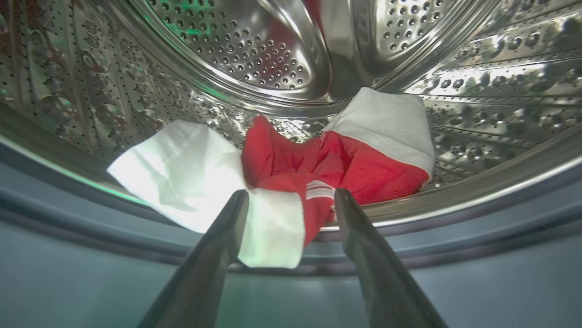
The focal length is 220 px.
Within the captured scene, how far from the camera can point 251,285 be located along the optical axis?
0.132 meters

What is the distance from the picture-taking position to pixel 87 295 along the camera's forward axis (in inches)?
3.77

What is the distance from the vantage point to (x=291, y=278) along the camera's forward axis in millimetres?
134

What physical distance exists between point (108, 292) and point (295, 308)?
0.096m

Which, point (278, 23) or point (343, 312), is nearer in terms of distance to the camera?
point (343, 312)

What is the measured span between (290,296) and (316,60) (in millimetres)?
306

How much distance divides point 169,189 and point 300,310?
101mm

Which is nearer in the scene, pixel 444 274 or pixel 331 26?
pixel 444 274

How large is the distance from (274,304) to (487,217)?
0.431 ft

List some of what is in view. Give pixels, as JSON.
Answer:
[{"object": "clothes", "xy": [345, 160]}, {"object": "steel drum", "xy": [255, 55]}]

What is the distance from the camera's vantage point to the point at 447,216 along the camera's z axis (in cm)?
13.0

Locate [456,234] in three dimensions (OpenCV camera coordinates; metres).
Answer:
(0.098, 0.044, 0.126)

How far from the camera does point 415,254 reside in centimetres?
13.1

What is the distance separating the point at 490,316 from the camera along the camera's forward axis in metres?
0.102

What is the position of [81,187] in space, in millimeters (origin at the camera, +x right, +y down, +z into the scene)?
(-108, 14, 111)

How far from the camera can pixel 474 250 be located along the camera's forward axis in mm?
119

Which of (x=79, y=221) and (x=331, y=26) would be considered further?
(x=331, y=26)

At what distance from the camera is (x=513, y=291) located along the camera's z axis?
0.333 feet
